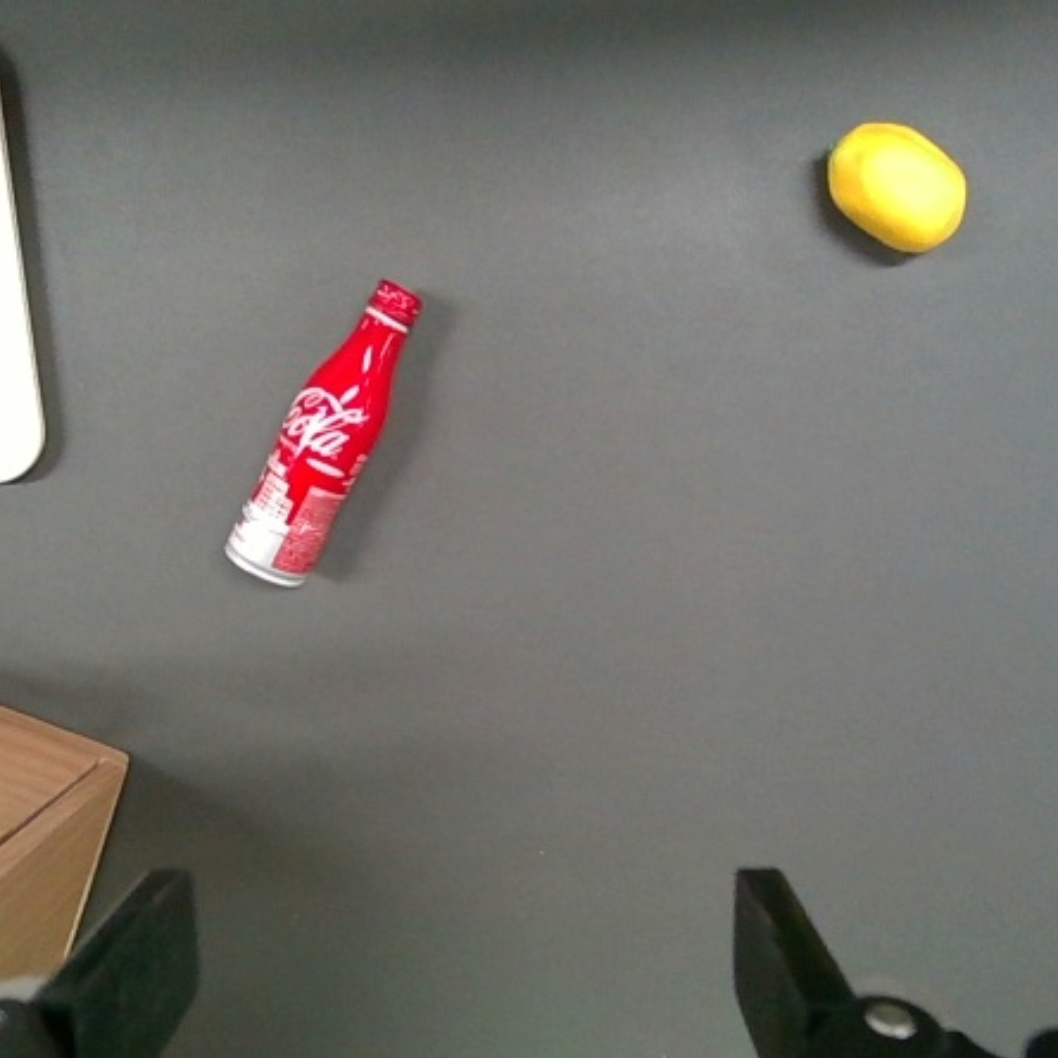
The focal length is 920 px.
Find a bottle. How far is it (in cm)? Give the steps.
Position in the image: (336, 422)
Endpoints: (259, 574), (401, 289)
Size in the image = sqrt((401 - 259)^2 + (574 - 289)^2) = 318 px
True size: about 18.5 cm
Distance = focal length * true size / size in the image = 920 * 18.5 / 318 = 53.5 cm
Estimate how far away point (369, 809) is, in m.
0.62
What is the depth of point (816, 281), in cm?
54.4
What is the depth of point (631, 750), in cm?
60.9
